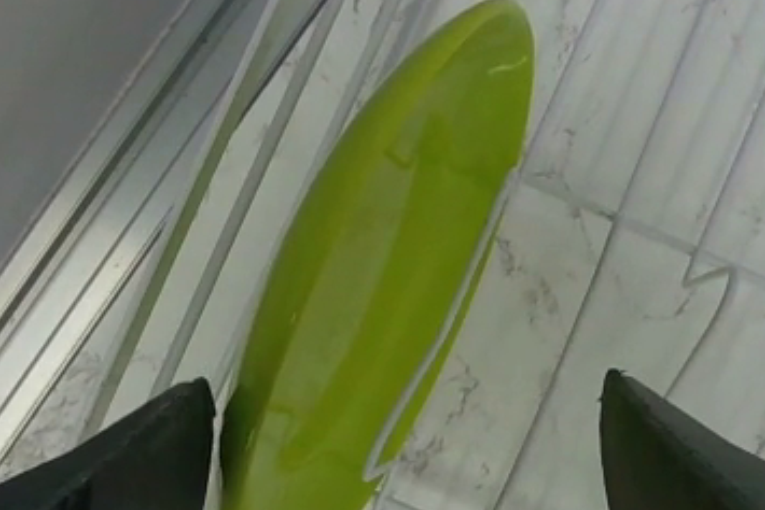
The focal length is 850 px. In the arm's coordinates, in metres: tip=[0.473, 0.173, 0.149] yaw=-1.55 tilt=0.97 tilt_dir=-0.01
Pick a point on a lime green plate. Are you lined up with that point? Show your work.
Lime green plate: pixel (369, 293)
Where the gripper would land, going straight down: (399, 396)
Error right in the picture ≈ -0.006 m
Error up in the picture ≈ 0.019 m
Picture right, in the arm's axes = (cos(yaw), sin(yaw)) = (cos(-1.55), sin(-1.55)) = (0.021, -1.000)
Picture up, in the arm's axes = (-sin(yaw), cos(yaw)) = (1.000, 0.021)
Move = error right × picture right + error up × picture up = -0.006 × (0.021, -1.000) + 0.019 × (1.000, 0.021) = (0.019, 0.006) m
Target = tip + move = (0.473, 0.173) + (0.019, 0.006) = (0.492, 0.179) m
Distance to move = √(0.019² + 0.006²) = 0.01992 m
Lined up (within 0.02 m)? 0.01992 < 0.02, so yes
